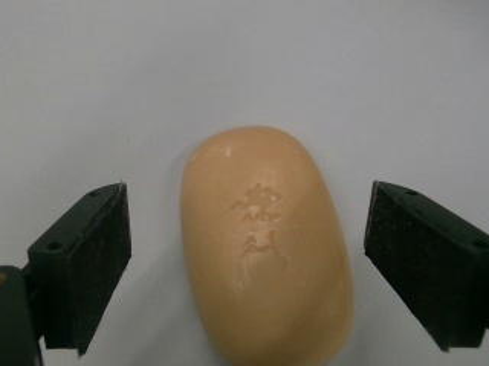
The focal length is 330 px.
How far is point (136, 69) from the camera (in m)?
0.175
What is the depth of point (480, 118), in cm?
14.9
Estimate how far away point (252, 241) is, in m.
0.113
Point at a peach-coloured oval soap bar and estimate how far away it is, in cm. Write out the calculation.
Location: (268, 244)
Opposite edges: (187, 262), (341, 235)
Apparent span = sqrt((341 - 187)^2 + (262 - 235)^2) = 156 px
Physical span: about 5.6 cm
Depth = focal length * physical span / apparent span = 330 * 5.6 / 156 = 11.8 cm
